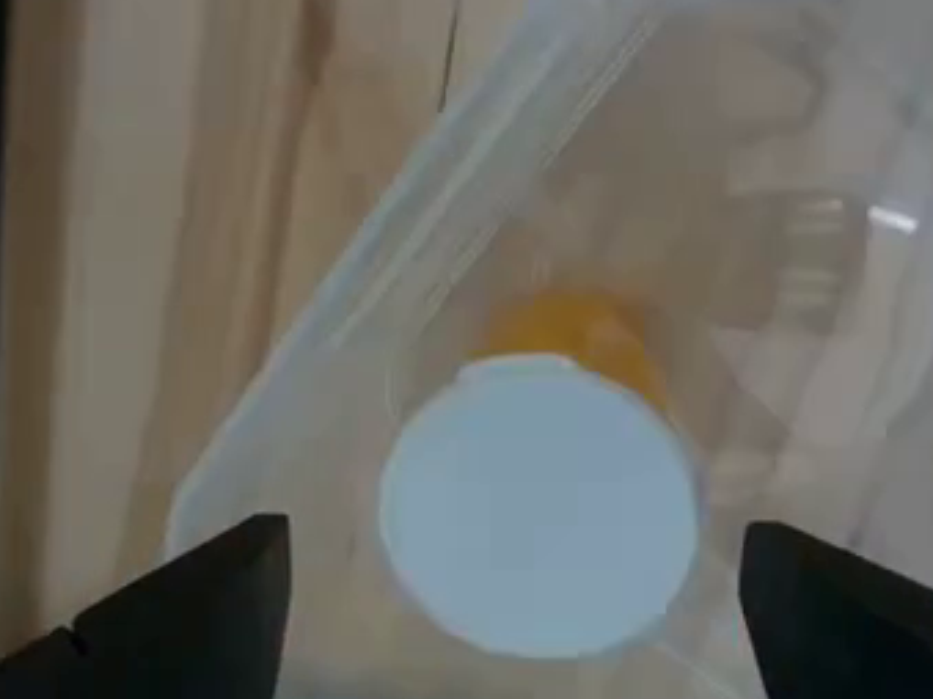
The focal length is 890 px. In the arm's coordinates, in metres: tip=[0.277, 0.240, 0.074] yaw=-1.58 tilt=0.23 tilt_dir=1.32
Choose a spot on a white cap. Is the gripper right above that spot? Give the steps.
White cap: at (535, 485)
Spot straight below the gripper: (545, 535)
Error right in the image ~ -0.002 m
Error up in the image ~ 0.006 m
Image right, in the arm's axes = (cos(yaw), sin(yaw)) = (cos(-1.58), sin(-1.58)) = (-0.009, -1.000)
Image up, in the arm's axes = (-sin(yaw), cos(yaw)) = (1.000, -0.009)
Move = error right * image right + error up * image up = -0.002 * (-0.009, -1.000) + 0.006 * (1.000, -0.009) = (0.006, 0.002) m
New position = tip + move = (0.277, 0.240) + (0.006, 0.002) = (0.283, 0.242) m
Length of the move = sqrt(0.006**2 + 0.002**2) = 0.006 m
Lined up (within 0.02 m)? 0.006 < 0.02, so yes
